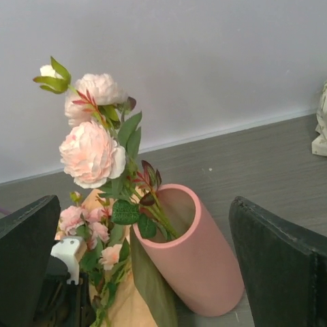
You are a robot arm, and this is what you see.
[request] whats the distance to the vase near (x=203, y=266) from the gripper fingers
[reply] ~26.0 cm.
